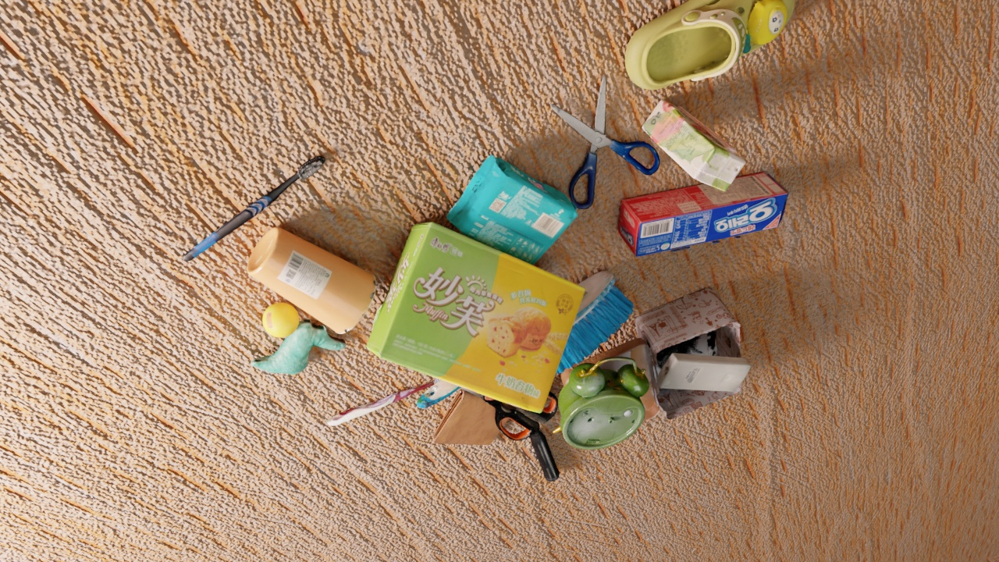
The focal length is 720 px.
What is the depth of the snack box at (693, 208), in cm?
90.4
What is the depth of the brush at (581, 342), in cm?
91.5
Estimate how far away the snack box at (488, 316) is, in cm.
81.7
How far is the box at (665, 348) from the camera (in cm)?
105.8
